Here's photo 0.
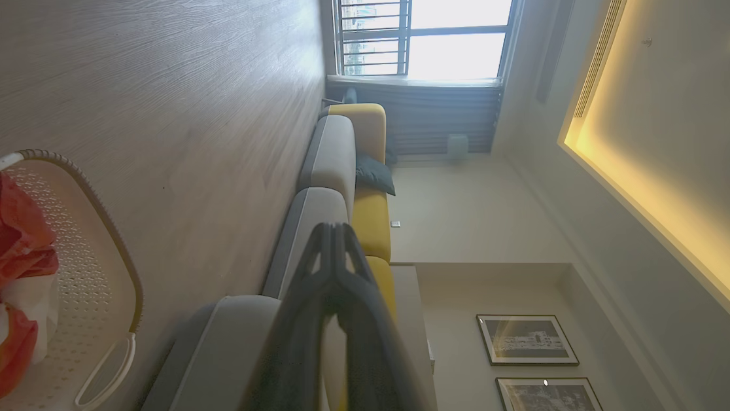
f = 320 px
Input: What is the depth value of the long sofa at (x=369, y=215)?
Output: 2.7 m.
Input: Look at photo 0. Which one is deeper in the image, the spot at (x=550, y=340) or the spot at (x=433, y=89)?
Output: The spot at (x=433, y=89).
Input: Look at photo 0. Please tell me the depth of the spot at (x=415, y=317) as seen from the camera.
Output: 2.4 m.
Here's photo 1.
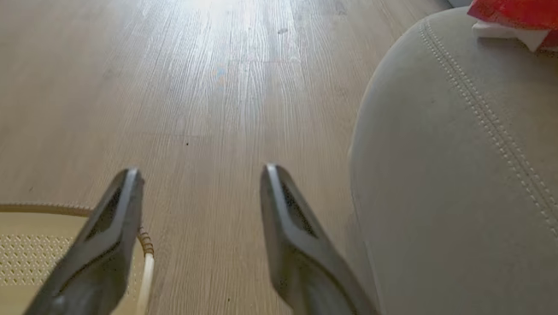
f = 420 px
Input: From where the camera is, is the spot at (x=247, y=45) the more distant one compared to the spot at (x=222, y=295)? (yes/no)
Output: Yes.
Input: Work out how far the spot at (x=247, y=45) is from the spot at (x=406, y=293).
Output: 0.8 m.
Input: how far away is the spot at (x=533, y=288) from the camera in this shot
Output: 0.3 m.
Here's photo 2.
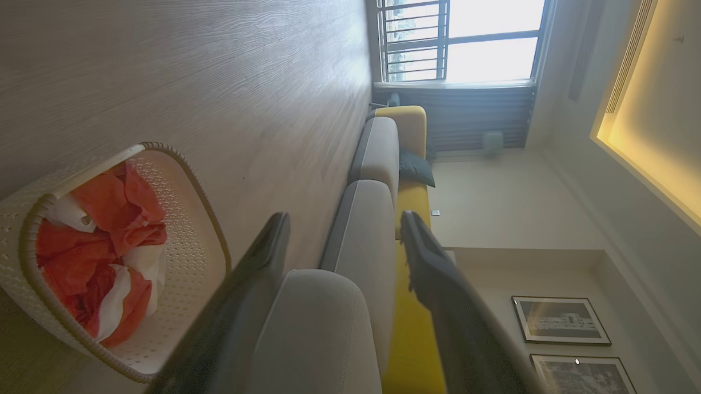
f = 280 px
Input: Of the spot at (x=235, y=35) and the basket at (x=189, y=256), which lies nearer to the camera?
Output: The basket at (x=189, y=256).
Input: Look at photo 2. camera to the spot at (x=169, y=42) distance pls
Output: 0.6 m.
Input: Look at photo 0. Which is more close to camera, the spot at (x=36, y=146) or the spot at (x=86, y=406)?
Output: The spot at (x=86, y=406).
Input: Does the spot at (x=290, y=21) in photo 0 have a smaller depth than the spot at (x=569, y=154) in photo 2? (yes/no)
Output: Yes.
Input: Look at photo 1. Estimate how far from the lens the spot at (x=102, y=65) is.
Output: 1.0 m.
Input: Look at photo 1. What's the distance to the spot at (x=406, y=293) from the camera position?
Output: 0.4 m.
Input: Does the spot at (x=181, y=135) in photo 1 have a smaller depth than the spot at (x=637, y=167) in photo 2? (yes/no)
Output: Yes.
